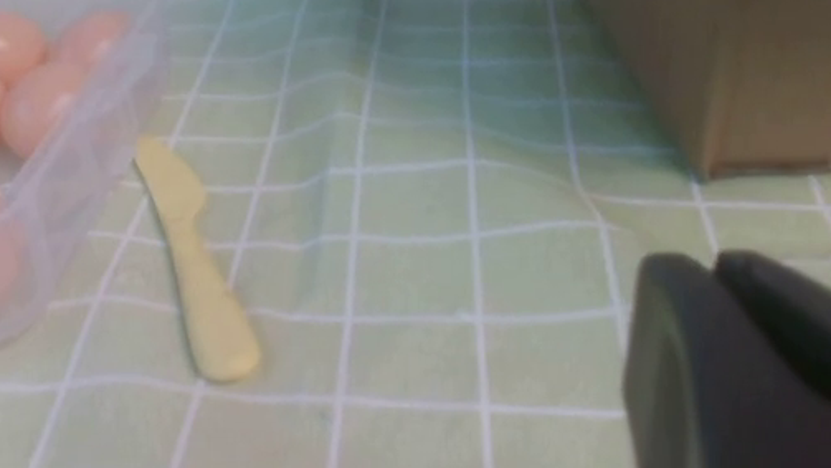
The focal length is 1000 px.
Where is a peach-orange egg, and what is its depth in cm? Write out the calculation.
Position in the image: (37, 103)
Endpoints: (5, 140), (71, 63)
Apparent size = √((71 − 5)² + (140 − 63)²) = 101 px
True size ≈ 4.3 cm
Distance from the camera = focal length × true size ÷ apparent size = 1000 × 4.3 ÷ 101 = 42.6 cm
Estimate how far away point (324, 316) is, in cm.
35.5
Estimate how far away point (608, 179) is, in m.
0.416
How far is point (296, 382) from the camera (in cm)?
33.0
